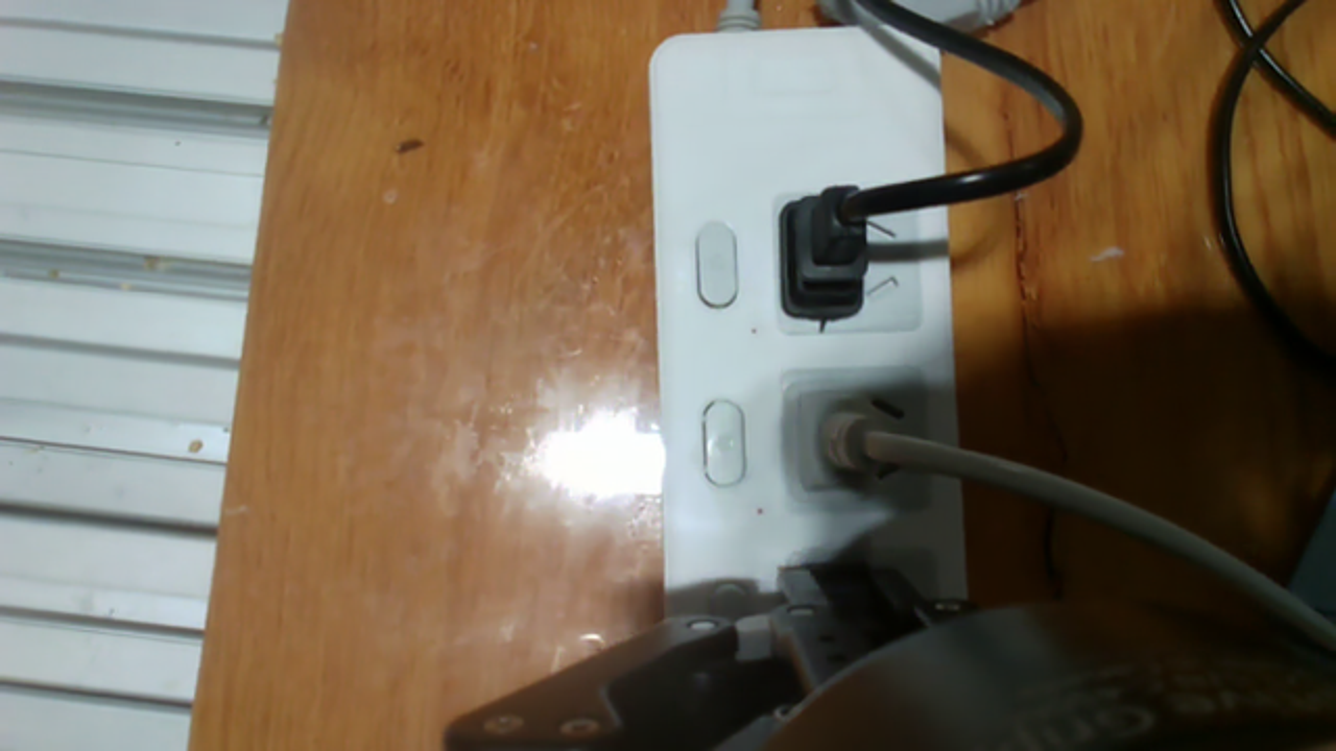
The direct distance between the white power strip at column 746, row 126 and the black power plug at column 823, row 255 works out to 47 millimetres.
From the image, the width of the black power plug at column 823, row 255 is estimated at 20 millimetres.
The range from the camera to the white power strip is 226 millimetres.
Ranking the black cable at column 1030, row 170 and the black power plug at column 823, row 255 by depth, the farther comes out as the black power plug.
